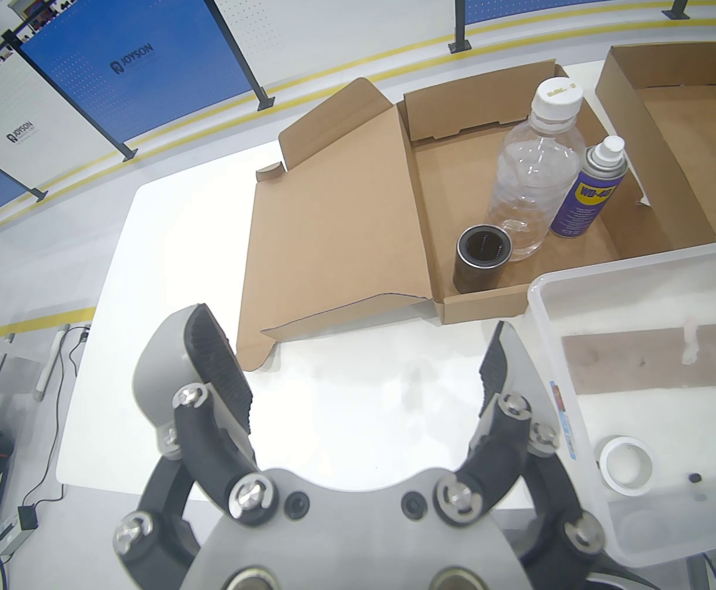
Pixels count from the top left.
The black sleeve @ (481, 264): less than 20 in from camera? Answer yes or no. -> yes
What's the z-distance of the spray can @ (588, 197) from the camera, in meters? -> approximately 0.27 m
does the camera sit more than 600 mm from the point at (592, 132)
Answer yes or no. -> no
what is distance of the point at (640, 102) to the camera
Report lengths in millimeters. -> approximately 302 mm
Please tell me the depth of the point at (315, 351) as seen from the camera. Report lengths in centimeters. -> approximately 35 cm
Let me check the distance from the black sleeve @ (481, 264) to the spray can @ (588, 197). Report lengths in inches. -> approximately 5 in
